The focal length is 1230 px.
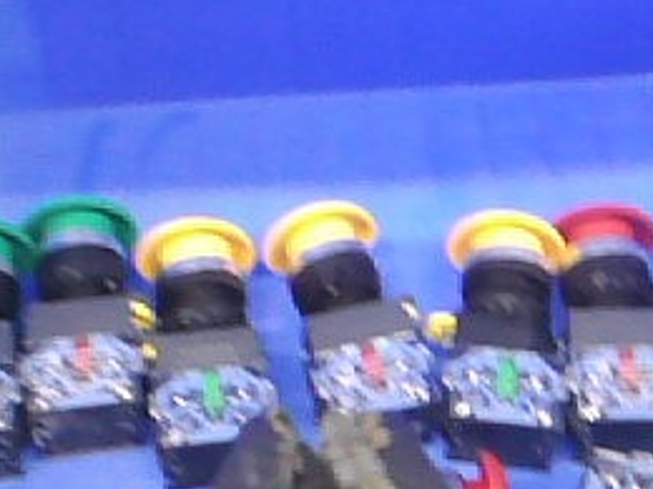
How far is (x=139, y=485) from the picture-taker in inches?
14.57

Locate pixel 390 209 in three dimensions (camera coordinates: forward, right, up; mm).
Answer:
(439, 23, 13)

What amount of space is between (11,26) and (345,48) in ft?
0.391

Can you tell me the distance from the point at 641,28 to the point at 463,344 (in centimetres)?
15.8

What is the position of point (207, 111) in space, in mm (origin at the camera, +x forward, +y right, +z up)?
(466, -45, 50)

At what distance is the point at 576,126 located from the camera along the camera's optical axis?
46.3cm

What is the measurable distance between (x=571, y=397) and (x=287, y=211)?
12.5 cm

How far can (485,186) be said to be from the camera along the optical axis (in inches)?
17.53

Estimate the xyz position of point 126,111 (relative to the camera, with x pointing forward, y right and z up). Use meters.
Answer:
(0.466, -0.075, 0.050)

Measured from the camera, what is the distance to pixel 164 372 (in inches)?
14.32

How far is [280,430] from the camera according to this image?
0.377ft

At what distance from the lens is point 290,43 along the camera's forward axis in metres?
0.449

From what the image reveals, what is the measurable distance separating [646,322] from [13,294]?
0.636 feet

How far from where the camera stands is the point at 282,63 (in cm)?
45.6

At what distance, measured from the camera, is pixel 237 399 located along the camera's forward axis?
359 mm

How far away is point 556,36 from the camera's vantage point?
0.457 m
